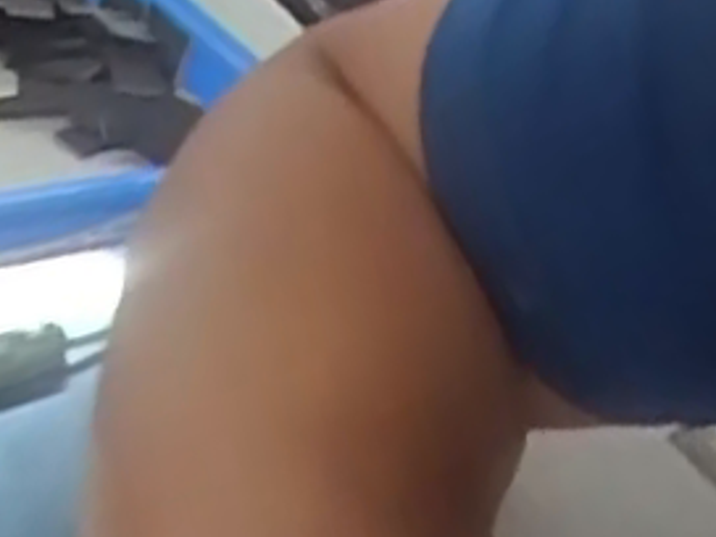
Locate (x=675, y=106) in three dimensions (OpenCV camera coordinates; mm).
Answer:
(65, -33, 325)

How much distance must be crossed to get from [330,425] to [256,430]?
0.015 meters

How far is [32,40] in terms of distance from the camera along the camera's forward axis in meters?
0.677

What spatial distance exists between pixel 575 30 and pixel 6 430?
0.194 m

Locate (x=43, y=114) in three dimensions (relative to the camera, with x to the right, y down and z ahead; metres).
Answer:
(-0.128, -0.063, 0.632)

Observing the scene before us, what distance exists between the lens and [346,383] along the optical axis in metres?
0.318

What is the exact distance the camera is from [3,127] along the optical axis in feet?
2.045

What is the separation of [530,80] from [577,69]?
1.3 centimetres

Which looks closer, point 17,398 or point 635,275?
point 635,275

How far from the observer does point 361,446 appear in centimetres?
30.6

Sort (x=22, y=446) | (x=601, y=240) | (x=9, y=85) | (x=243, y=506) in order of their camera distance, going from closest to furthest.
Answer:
1. (x=243, y=506)
2. (x=601, y=240)
3. (x=22, y=446)
4. (x=9, y=85)

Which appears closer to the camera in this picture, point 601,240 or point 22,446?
point 601,240

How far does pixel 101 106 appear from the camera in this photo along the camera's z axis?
633 mm

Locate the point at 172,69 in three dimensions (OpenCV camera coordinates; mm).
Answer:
(-78, -84, 660)

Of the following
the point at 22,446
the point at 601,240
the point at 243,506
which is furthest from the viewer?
the point at 22,446

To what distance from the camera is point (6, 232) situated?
0.514 meters

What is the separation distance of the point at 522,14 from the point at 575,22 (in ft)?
0.061

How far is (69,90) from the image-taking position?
2.117 ft

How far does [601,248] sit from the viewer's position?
34.3 centimetres

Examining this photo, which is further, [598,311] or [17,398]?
[17,398]

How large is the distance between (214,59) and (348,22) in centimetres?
25.1

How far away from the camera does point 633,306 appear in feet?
1.139

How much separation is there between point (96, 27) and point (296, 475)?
0.427 m
